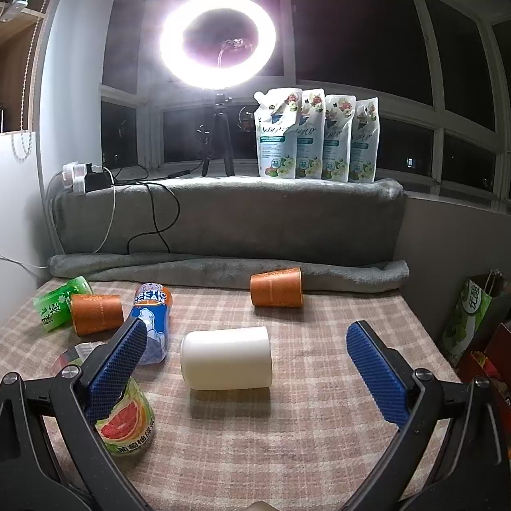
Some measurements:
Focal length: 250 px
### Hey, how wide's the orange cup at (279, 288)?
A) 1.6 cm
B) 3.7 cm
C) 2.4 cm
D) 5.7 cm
D

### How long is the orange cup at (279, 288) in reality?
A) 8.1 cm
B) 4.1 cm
A

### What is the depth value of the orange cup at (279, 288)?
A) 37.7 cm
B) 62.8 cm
A

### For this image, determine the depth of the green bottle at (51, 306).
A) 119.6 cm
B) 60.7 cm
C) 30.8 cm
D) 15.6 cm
C

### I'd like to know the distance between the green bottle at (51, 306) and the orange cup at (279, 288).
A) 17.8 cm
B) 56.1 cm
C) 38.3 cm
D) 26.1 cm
C

